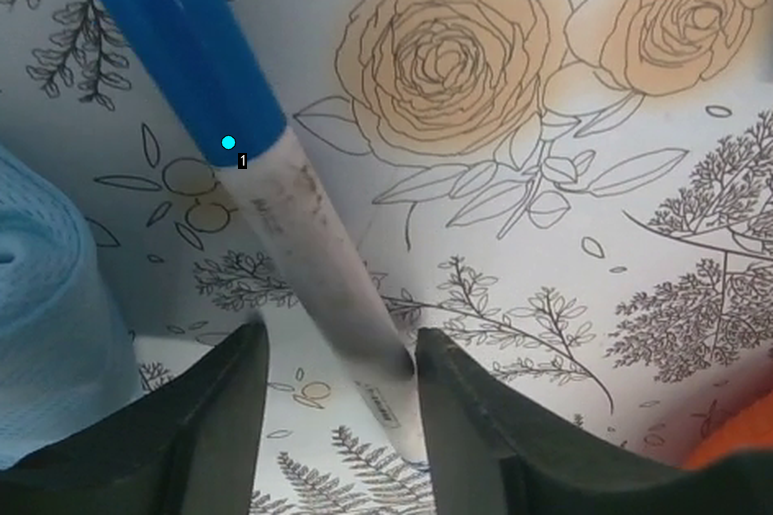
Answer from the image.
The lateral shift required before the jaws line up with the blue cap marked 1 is 1.6 cm left.
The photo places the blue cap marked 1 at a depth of 9.6 cm.
